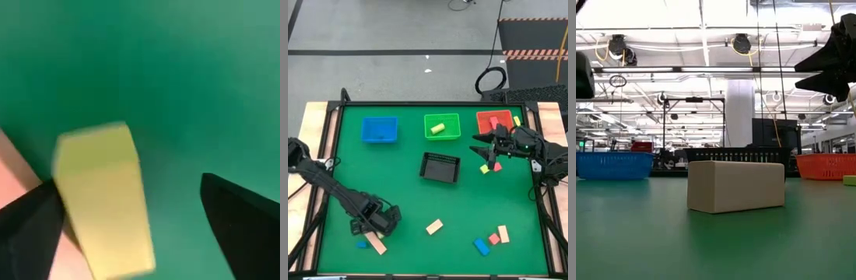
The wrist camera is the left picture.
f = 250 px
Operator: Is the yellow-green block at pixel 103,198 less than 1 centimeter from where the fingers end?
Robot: no
